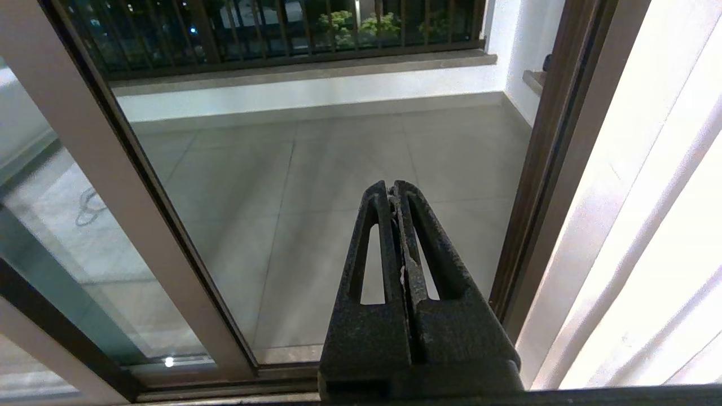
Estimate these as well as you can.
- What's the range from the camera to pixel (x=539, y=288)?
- About 55.3 cm
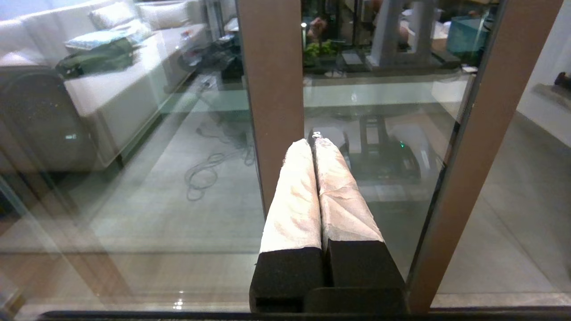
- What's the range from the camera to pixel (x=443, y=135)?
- About 55.9 cm
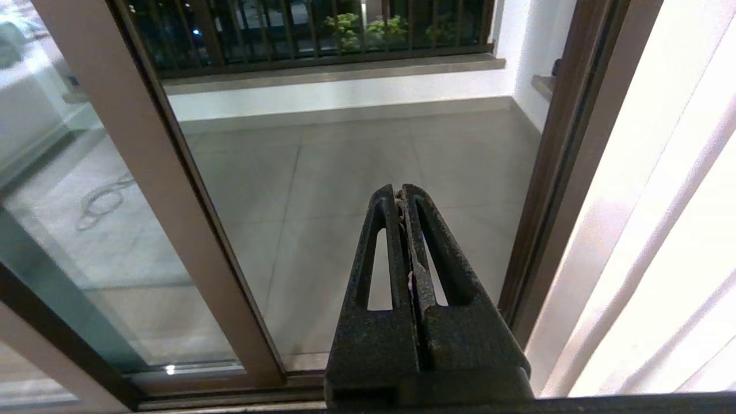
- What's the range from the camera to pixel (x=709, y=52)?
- About 27.4 cm
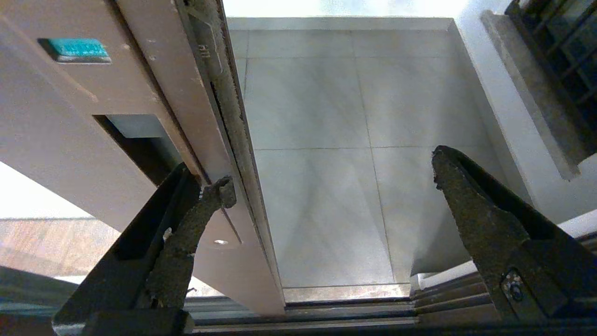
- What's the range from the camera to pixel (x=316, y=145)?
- About 138.0 cm
